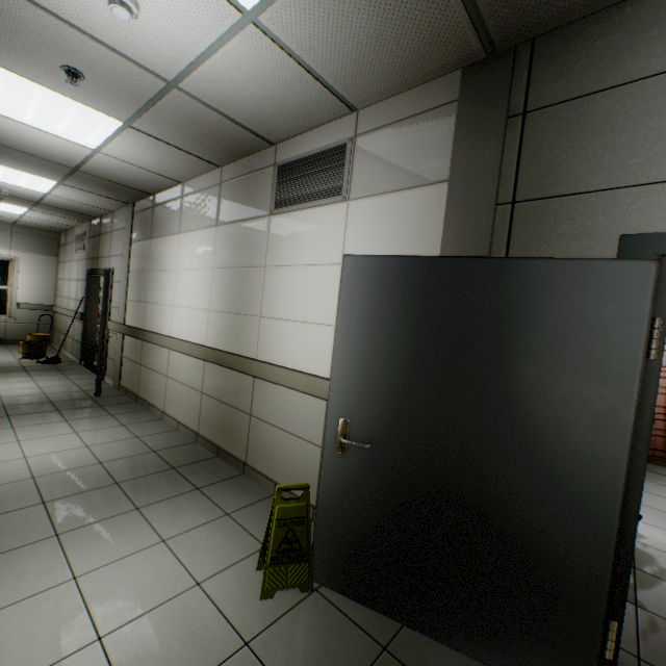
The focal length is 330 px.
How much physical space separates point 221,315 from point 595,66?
11.7 feet

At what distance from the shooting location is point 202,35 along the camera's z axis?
202 centimetres

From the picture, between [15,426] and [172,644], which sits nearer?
[172,644]

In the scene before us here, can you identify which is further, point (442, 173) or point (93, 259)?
point (93, 259)

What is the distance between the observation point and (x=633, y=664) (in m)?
1.78

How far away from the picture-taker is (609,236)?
158cm

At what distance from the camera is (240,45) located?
6.77 ft

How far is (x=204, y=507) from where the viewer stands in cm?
276

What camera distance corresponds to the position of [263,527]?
8.50 feet

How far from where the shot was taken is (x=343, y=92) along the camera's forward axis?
239 centimetres

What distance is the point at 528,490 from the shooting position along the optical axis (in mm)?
1589

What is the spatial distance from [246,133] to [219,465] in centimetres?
330

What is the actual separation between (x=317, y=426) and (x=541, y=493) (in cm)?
164

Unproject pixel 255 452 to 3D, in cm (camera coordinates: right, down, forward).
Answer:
(-77, 118, 331)

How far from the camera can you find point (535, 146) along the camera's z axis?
1.80 meters

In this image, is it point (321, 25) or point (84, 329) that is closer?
point (321, 25)

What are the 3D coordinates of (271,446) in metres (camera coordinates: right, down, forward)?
(-0.59, 1.08, 3.15)

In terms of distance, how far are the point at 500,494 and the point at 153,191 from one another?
18.8 feet

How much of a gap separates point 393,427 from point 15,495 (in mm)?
3074

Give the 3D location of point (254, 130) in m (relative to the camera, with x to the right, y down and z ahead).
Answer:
(-0.71, -1.84, 3.03)

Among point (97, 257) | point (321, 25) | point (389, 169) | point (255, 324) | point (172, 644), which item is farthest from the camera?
point (97, 257)

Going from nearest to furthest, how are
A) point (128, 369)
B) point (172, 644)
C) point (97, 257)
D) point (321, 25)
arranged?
point (172, 644) < point (321, 25) < point (128, 369) < point (97, 257)

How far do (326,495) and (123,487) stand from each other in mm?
2036
